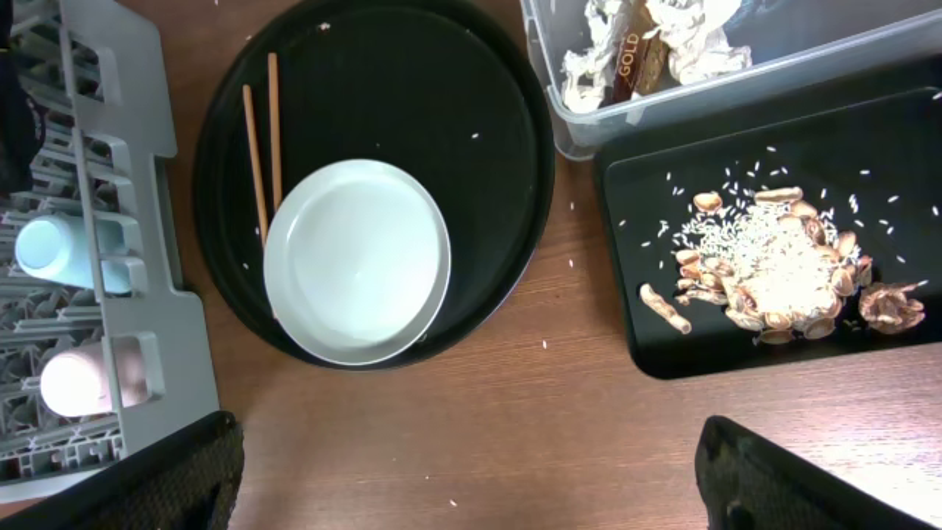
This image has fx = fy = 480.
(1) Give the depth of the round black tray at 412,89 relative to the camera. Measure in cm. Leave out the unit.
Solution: 45.1
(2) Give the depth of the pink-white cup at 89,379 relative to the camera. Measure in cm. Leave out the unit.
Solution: 40.0
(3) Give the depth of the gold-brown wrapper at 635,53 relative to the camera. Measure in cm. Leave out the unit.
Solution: 37.3
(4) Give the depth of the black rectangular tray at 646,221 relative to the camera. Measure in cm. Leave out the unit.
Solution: 39.6
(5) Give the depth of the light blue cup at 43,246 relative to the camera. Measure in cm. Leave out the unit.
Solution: 41.6
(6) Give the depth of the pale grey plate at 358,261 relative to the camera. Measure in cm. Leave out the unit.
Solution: 45.1
